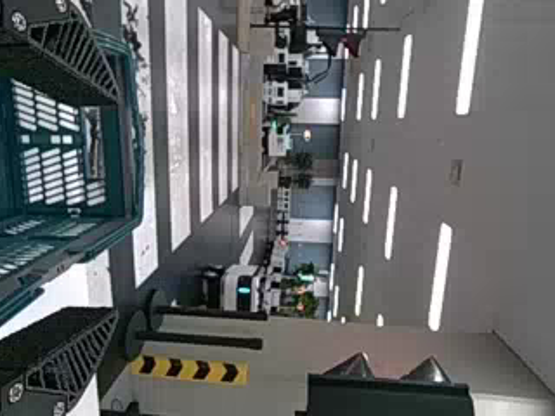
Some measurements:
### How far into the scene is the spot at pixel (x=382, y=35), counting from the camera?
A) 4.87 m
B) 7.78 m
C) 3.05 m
B

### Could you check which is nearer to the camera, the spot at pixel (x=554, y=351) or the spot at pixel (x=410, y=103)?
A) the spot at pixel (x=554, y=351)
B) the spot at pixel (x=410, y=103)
A

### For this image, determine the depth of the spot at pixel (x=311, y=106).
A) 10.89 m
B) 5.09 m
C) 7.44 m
A

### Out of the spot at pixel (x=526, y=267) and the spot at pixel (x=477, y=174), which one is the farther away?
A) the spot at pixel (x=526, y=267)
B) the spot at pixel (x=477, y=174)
B

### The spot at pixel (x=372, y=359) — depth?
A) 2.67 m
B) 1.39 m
A

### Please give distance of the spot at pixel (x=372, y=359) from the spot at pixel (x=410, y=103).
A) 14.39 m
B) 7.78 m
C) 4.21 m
C

